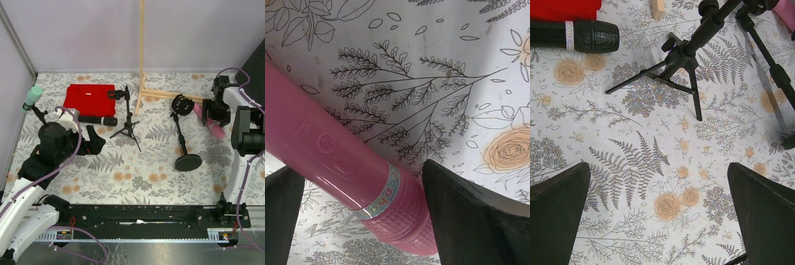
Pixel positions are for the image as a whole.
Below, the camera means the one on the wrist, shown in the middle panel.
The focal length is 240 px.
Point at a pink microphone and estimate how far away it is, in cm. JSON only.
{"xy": [294, 127], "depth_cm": 10.4}
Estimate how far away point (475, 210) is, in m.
0.077
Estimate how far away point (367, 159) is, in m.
0.117
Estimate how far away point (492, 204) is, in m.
0.077
